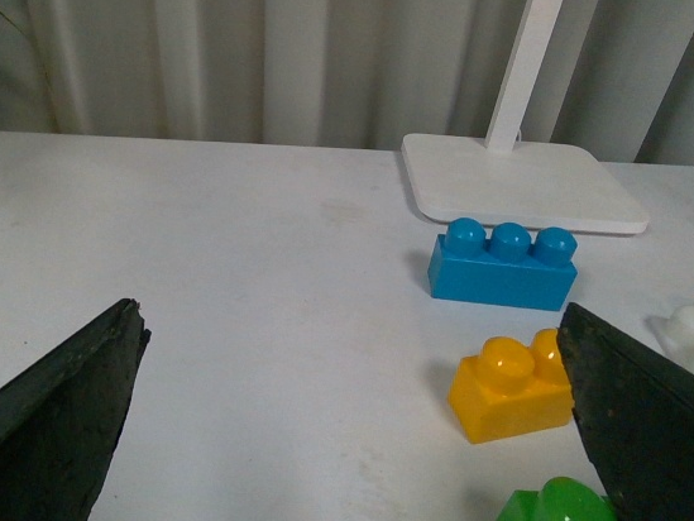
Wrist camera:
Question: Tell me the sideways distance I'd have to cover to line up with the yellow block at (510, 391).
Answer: Right: 9.8 cm

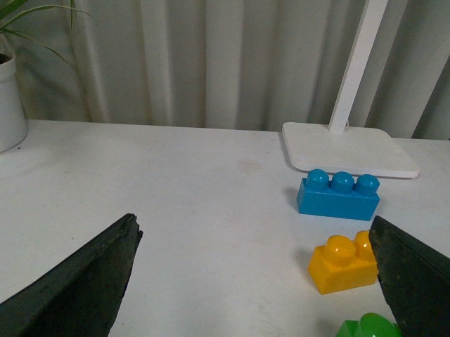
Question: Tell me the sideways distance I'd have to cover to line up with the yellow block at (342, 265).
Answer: Right: 9.8 cm

